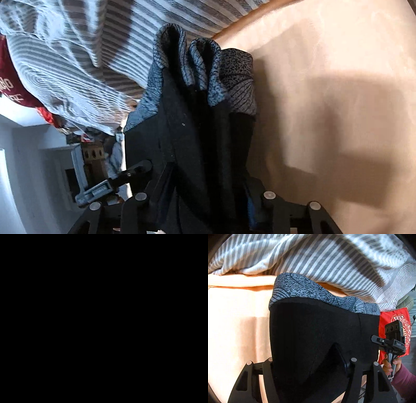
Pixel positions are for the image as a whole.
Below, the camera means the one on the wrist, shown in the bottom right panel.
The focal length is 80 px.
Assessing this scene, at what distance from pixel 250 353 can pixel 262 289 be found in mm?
161

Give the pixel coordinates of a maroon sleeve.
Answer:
[404,382]

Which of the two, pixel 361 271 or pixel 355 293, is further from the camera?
pixel 355 293

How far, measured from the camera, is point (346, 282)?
19.1 cm

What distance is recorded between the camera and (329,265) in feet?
0.483

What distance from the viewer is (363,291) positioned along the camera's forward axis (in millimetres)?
224

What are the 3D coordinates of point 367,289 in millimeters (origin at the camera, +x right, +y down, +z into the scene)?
(197, -113, 212)

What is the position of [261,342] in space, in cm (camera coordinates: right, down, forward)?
(-11.7, 4.8, 15.8)

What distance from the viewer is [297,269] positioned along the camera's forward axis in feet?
0.509

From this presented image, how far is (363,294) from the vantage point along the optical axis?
0.237 m

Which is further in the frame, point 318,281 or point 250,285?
point 318,281

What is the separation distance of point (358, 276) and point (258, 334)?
0.973 feet

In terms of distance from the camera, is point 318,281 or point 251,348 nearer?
point 251,348

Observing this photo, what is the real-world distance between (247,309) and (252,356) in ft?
0.366

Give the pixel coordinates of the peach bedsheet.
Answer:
(236,325)

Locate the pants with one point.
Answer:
(322, 332)

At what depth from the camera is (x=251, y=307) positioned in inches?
5.89

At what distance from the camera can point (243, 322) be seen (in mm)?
132

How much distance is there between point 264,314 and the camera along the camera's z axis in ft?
0.566

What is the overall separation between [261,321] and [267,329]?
24 mm
